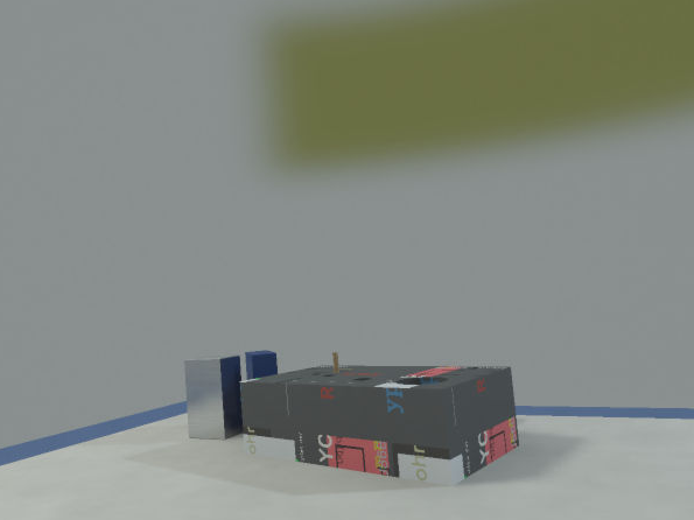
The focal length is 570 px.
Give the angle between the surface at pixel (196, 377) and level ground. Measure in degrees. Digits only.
90
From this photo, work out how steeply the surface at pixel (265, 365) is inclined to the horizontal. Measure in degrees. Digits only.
90
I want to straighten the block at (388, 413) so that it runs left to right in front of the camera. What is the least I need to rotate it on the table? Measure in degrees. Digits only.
38
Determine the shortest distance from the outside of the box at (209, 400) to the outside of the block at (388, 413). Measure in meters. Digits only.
0.059
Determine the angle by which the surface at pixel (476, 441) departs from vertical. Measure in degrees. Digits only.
0
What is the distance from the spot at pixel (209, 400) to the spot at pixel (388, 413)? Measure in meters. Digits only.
0.234
